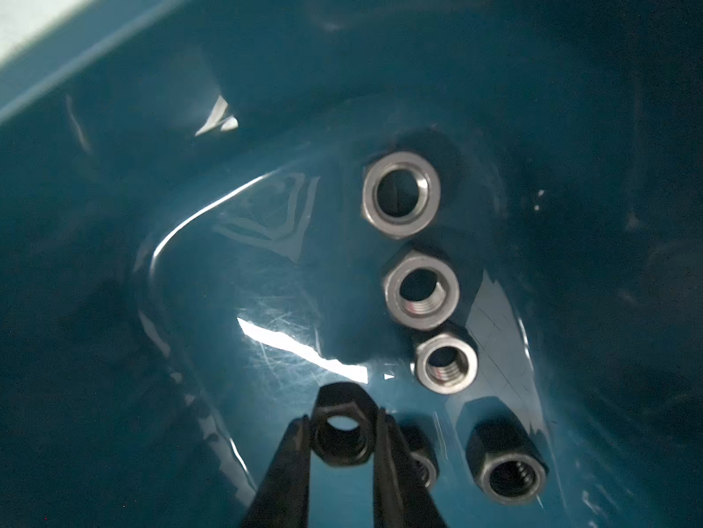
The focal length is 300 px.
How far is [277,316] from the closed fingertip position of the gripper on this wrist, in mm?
45

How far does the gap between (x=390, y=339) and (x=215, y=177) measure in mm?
81

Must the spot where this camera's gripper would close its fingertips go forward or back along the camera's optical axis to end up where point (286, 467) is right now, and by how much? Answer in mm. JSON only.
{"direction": "back", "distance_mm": 24}

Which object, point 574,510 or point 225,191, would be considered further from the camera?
point 574,510

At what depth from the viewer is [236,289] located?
10.9 centimetres

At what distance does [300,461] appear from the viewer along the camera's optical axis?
7.4 cm

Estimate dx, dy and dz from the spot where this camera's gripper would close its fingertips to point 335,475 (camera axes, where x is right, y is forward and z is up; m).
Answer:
(-0.006, 0.034, -0.035)

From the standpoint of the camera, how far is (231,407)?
0.407 ft

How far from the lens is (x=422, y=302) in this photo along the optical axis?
4.02 inches

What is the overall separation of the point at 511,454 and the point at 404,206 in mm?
90

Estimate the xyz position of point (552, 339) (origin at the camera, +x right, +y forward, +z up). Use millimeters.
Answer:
(71, 106, -25)

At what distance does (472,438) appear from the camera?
4.59 inches

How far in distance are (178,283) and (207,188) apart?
0.119 ft

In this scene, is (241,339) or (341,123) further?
(241,339)

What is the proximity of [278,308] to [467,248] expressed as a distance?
71mm

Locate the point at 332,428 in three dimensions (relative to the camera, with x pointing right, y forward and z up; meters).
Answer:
(-0.007, 0.100, -0.052)

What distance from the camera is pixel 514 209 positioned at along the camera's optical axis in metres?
0.099

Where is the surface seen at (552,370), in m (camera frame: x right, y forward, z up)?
(0.073, 0.109, -0.036)

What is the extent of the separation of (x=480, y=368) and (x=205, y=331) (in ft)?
0.350

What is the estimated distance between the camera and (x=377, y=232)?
3.96 inches

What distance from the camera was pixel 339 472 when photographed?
0.128 meters

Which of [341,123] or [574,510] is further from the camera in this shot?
[574,510]

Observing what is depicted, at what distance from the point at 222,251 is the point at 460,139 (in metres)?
0.087

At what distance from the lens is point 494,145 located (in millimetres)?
93

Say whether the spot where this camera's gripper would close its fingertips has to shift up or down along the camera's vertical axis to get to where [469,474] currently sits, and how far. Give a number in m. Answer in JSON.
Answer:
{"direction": "down", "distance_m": 0.031}
